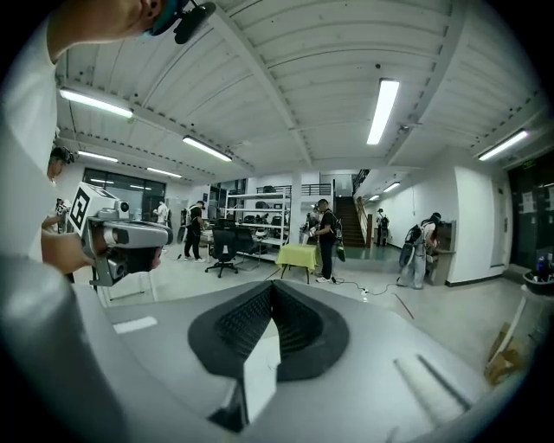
Which has the lower depth value, the office chair at (223, 246) or the spot at pixel (256, 150)?
the office chair at (223, 246)
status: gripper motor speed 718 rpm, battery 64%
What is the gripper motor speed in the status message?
The gripper motor speed is 718 rpm.
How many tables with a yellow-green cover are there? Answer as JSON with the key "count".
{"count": 1}
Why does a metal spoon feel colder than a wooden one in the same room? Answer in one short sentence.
Metal conducts heat away from your hand faster than wood does.
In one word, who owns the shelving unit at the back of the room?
Unknown
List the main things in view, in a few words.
People, shelves, office chair, covered table, stairs, ceiling lights, grippers
